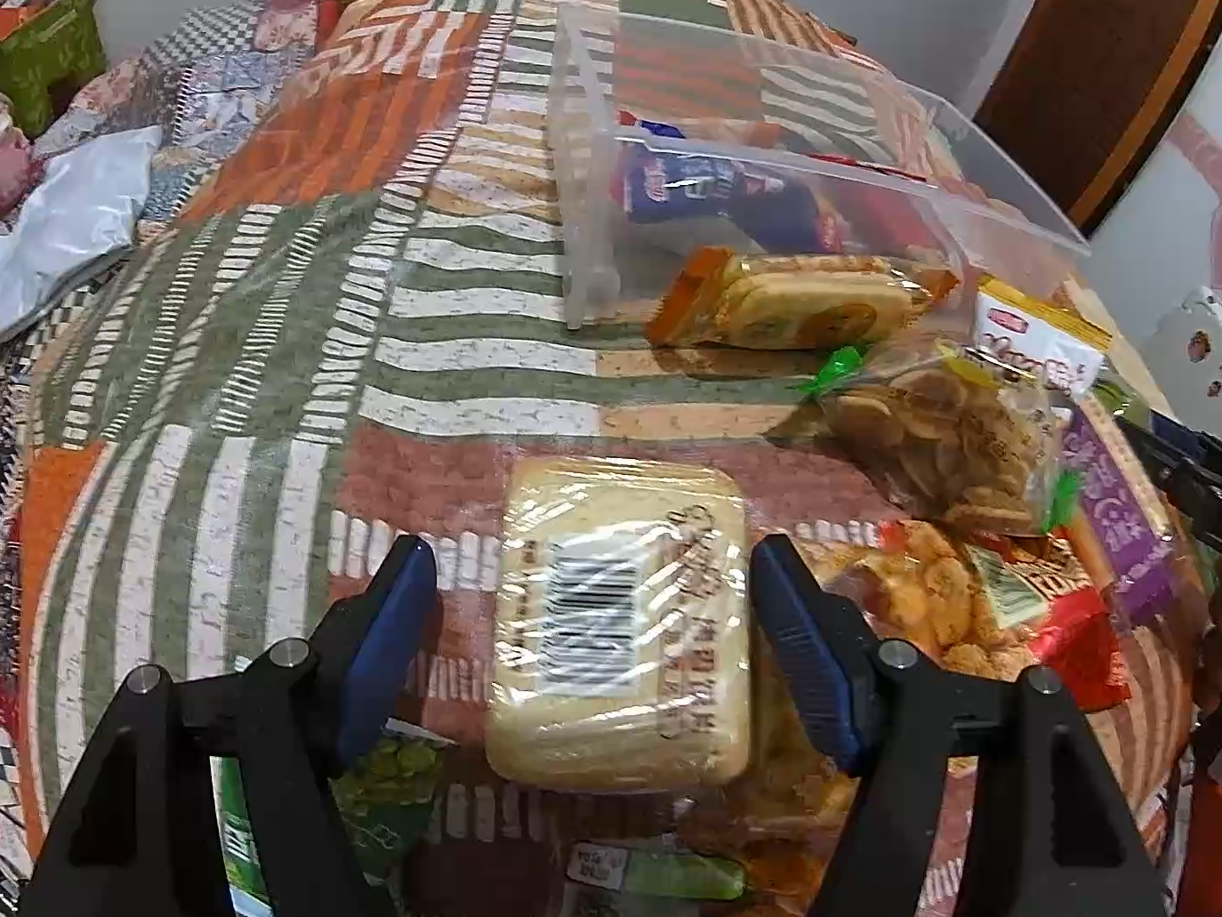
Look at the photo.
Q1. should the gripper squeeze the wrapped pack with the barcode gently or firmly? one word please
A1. gently

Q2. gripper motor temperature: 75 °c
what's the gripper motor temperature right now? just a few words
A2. 75 °c

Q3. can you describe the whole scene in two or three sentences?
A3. a two-fingered gripper reaches over a surface covered with a striped patchwork-patterned cloth. assorted packaged snacks are spread around, mostly on the right, and a see-through plastic container with more packets inside sits towards the back. a brown door-like panel and pale walls are visible in the background.

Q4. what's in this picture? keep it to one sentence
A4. a black gripper with blue pads is around a clear-wrapped, pale yellow pack, with other snack packets and a clear plastic bin on a patterned cloth.

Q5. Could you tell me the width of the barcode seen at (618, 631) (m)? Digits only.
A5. 0.018

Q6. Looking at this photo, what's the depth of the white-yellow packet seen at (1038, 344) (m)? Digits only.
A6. 0.165

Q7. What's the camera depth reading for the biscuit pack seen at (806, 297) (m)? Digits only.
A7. 0.160

